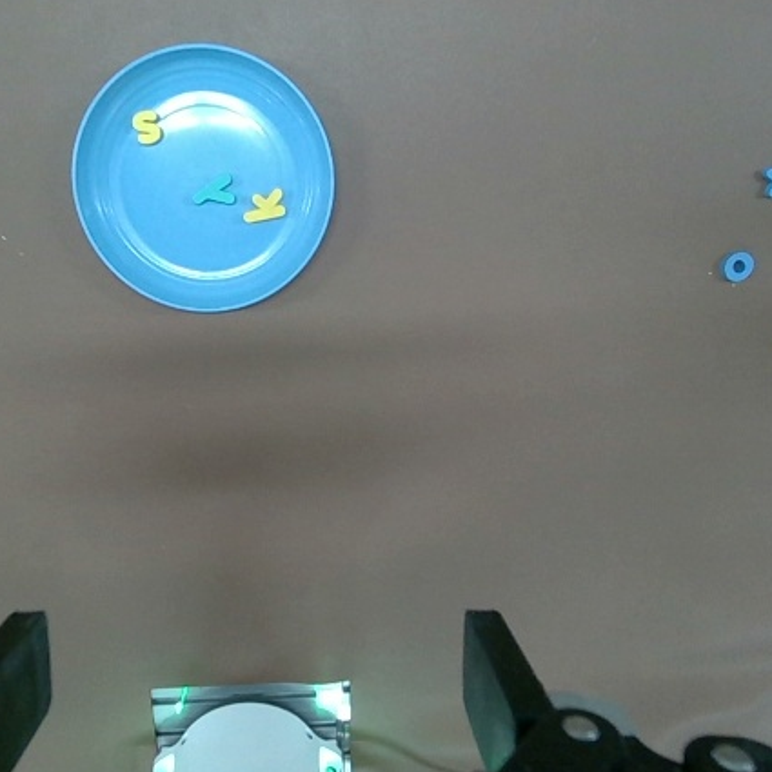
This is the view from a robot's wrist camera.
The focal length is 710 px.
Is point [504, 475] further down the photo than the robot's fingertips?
No
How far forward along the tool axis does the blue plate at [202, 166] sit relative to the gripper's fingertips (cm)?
39.7 cm
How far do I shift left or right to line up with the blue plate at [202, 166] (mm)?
Left by 69 mm
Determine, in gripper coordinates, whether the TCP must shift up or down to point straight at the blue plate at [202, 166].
Up
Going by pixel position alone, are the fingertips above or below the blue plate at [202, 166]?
Below
